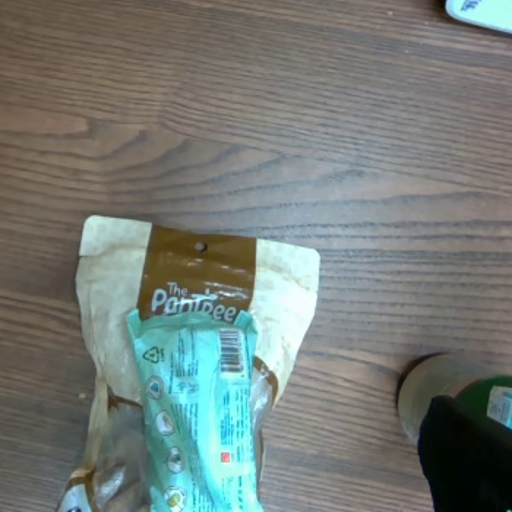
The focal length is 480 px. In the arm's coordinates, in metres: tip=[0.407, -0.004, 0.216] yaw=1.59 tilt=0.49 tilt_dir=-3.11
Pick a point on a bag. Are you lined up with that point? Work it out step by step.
Bag: pixel (201, 278)
Spot straight below the gripper: (187, 319)
Gap right in the image: about 0.008 m
Gap up in the image: about 0.024 m
Image right, in the arm's axes = (cos(yaw), sin(yaw)) = (cos(1.59), sin(1.59)) = (-0.019, 1.000)
Image up, in the arm's axes = (-sin(yaw), cos(yaw)) = (-1.000, -0.019)
Move = gap right * image right + gap up * image up = 0.008 * (-0.019, 1.000) + 0.024 * (-1.000, -0.019) = (-0.024, 0.008) m
Target = tip + move = (0.407, -0.004) + (-0.024, 0.008) = (0.383, 0.004) m
Distance to move = sqrt((-0.024)^2 + 0.008^2) = 0.025 m
Lined up (within 0.02 m)? 0.025 >= 0.02, so no
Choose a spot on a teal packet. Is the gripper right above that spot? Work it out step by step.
Teal packet: pixel (193, 395)
Spot straight below the gripper: (187, 319)
Gap right in the image: about 0.004 m
Gap up in the image: about -0.040 m
Image right, in the arm's axes = (cos(yaw), sin(yaw)) = (cos(1.59), sin(1.59)) = (-0.019, 1.000)
Image up, in the arm's axes = (-sin(yaw), cos(yaw)) = (-1.000, -0.019)
Move = gap right * image right + gap up * image up = 0.004 * (-0.019, 1.000) + (-0.040) * (-1.000, -0.019) = (0.040, 0.005) m
Target = tip + move = (0.407, -0.004) + (0.040, 0.005) = (0.447, 0.001) m
Distance to move = sqrt(0.040^2 + 0.005^2) = 0.040 m
Lined up (within 0.02 m)? 0.040 >= 0.02, so no
